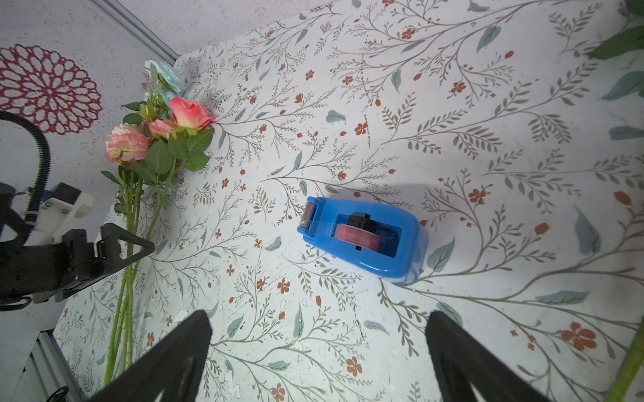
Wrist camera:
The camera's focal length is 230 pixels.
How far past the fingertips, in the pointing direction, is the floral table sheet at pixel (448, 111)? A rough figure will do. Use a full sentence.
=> The approach depth from the fingertips to the floral table sheet at pixel (448, 111) is about 19 centimetres.
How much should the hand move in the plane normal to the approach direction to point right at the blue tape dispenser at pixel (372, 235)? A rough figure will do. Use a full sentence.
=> To center the blue tape dispenser at pixel (372, 235) on the tool axis, the gripper moves 4 centimetres right and 2 centimetres down.
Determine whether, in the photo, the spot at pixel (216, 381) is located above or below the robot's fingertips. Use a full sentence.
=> The spot at pixel (216, 381) appears below the robot's fingertips in the photo.
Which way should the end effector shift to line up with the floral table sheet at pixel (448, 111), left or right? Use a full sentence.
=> Relative to the gripper, the floral table sheet at pixel (448, 111) is on the right.
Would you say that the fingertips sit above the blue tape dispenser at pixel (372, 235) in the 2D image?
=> No.
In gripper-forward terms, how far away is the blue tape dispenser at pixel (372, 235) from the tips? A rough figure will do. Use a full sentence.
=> The along-axis distance from the fingertips to the blue tape dispenser at pixel (372, 235) works out to 9 centimetres.
